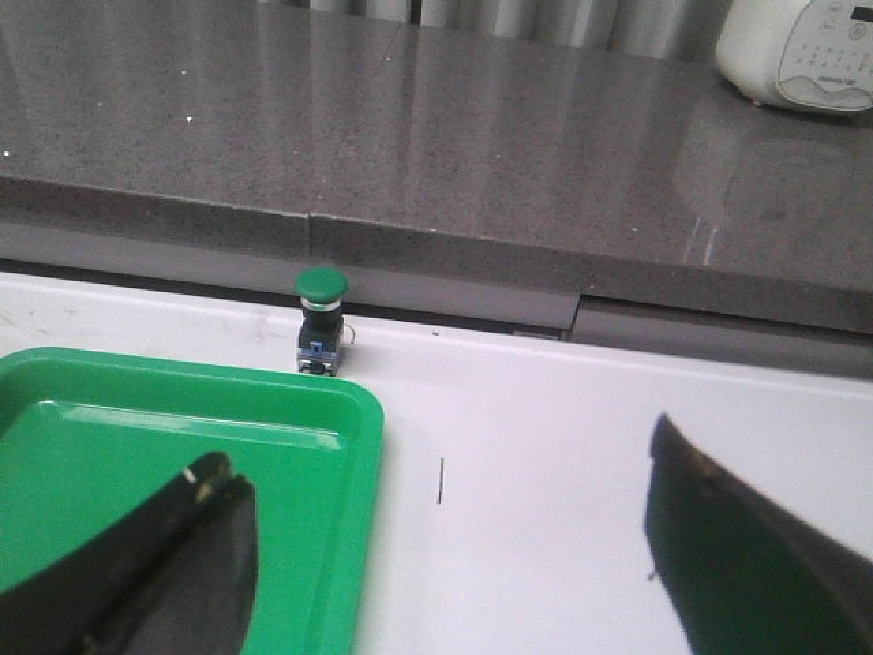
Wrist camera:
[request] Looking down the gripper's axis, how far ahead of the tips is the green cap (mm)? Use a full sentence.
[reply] Along the tool axis, the green cap sits beyond the tool tip by 359 mm.
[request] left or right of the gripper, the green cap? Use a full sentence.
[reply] From the hand's current position, the green cap is to the left.
